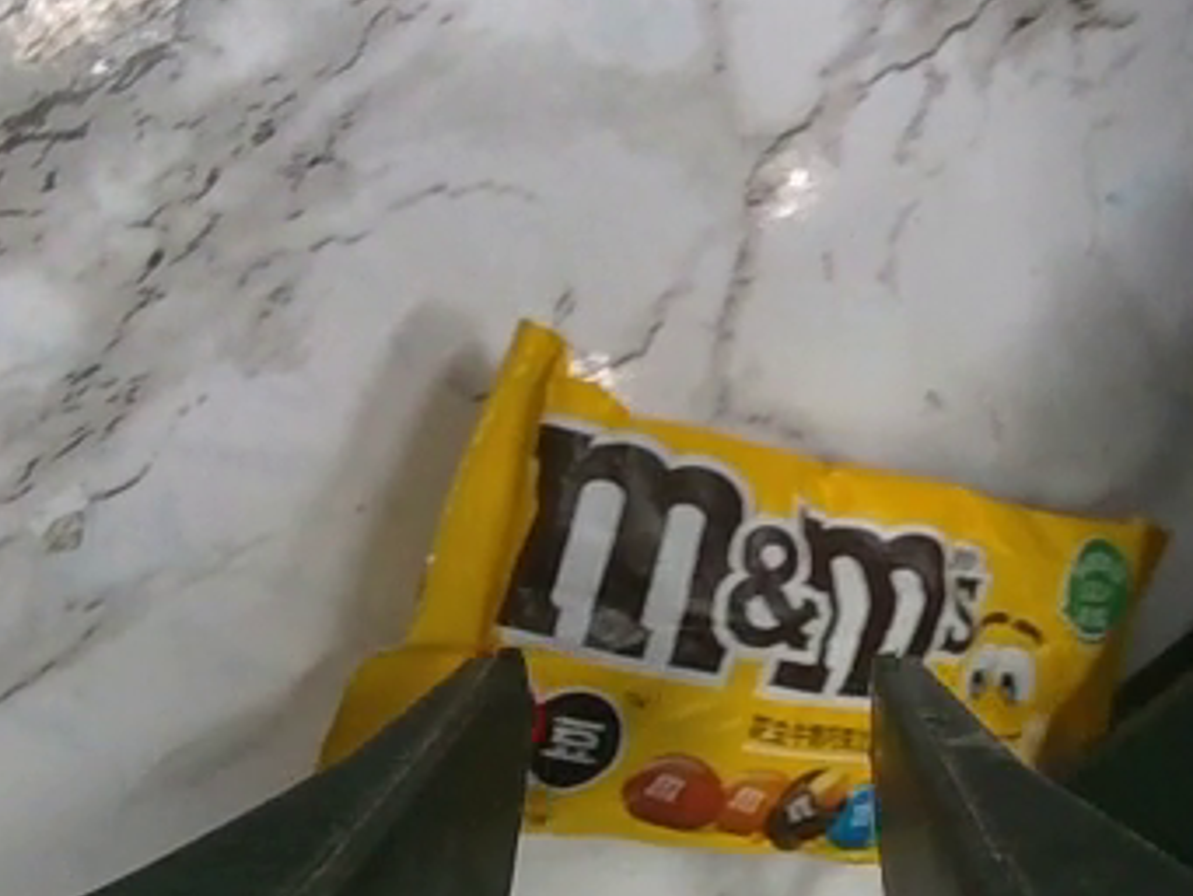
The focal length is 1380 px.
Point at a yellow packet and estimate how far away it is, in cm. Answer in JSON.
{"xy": [697, 593], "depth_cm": 17.1}
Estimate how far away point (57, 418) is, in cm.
15.2
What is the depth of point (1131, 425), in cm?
24.0
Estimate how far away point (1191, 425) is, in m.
0.248
